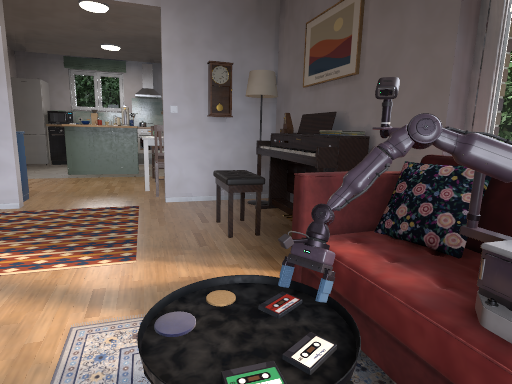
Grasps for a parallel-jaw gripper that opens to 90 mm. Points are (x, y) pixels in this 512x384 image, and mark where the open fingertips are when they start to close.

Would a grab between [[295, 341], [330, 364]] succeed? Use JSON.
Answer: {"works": true}

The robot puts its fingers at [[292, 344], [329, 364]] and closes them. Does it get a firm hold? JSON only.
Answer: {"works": true}

